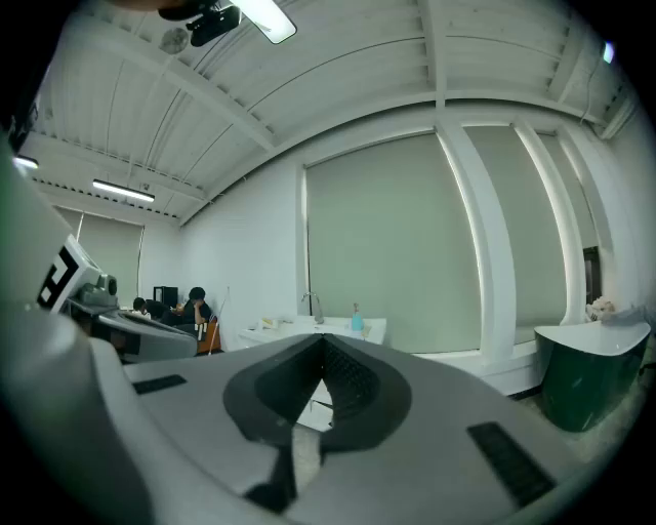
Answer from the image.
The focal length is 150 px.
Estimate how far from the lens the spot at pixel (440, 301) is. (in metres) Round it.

About 1.0 meters

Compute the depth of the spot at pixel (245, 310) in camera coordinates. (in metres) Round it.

About 1.7 meters

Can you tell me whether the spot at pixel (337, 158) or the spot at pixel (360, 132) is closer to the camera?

The spot at pixel (360, 132)

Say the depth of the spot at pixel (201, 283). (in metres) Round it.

About 2.3 meters

